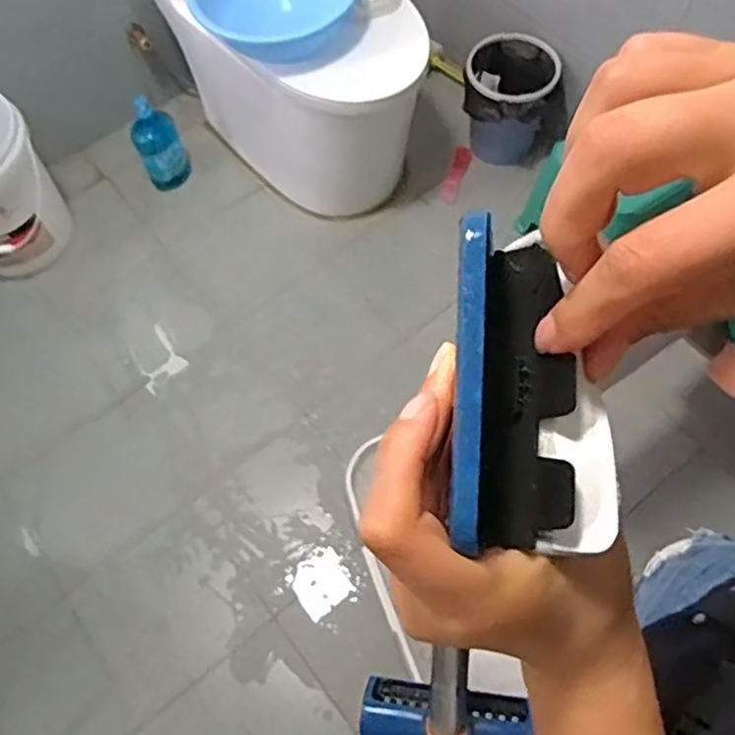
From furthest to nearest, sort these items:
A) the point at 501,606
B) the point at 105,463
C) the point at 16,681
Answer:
the point at 105,463, the point at 16,681, the point at 501,606

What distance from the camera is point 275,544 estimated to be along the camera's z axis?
4.205 ft

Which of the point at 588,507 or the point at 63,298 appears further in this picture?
the point at 63,298

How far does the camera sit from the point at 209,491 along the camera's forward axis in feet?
4.291

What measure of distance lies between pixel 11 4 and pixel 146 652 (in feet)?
4.248

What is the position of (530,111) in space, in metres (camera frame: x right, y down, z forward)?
(0.350, -0.548, 1.453)

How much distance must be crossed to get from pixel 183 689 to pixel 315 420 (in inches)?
21.08

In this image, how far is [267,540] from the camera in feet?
4.207

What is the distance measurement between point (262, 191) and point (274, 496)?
742mm

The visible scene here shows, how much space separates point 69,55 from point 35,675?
126.2 cm

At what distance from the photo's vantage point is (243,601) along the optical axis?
1.223m

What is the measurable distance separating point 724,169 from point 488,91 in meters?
1.427

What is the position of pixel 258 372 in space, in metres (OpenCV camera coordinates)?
(-0.224, 0.011, 1.395)

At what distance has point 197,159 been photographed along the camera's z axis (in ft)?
5.276

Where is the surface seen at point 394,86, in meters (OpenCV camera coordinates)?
(0.050, -0.521, 1.255)

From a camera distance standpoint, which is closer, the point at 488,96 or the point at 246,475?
the point at 246,475

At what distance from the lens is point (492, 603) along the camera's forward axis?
7.98 inches

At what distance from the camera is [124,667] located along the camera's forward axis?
1170 millimetres

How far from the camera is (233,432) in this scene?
1349 mm

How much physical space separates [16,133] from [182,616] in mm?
1006

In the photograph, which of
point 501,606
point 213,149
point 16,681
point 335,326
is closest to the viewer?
point 501,606

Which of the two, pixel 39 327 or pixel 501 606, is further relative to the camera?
pixel 39 327

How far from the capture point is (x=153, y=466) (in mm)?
1326
